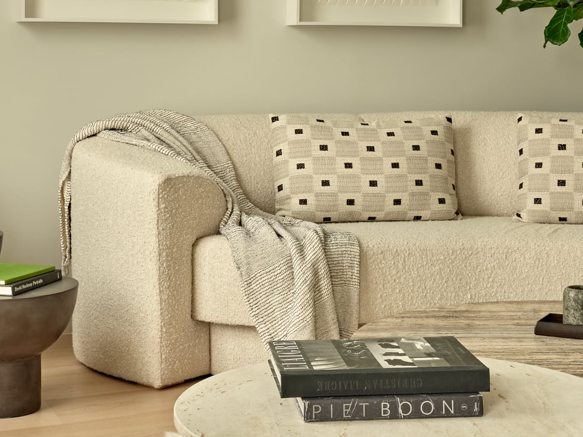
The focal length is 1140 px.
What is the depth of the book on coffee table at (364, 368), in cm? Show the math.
Endpoints: (271, 369), (484, 365)
Real size ≈ 32.3 cm
Size in pixels = √((484 - 271)² + (369 - 365)²) = 213 px
Depth = focal length × real size / size in pixels = 1140 × 32.3 / 213 = 172.9 cm
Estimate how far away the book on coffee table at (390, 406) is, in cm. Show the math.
Endpoints: (300, 410), (483, 404)
Real size ≈ 27.5 cm
Size in pixels = √((483 - 300)² + (410 - 404)²) = 183 px
Depth = focal length × real size / size in pixels = 1140 × 27.5 / 183 = 171.3 cm
